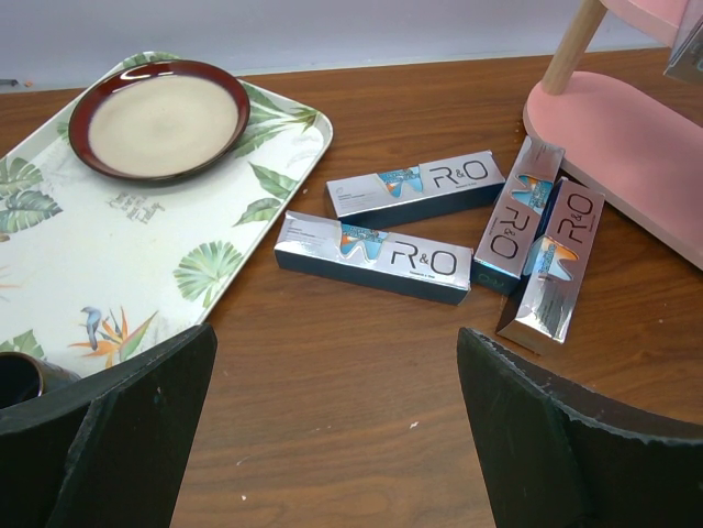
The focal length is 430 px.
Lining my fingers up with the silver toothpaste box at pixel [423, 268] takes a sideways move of 7.0 cm to the right.
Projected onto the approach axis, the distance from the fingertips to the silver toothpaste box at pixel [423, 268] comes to 18.5 cm.
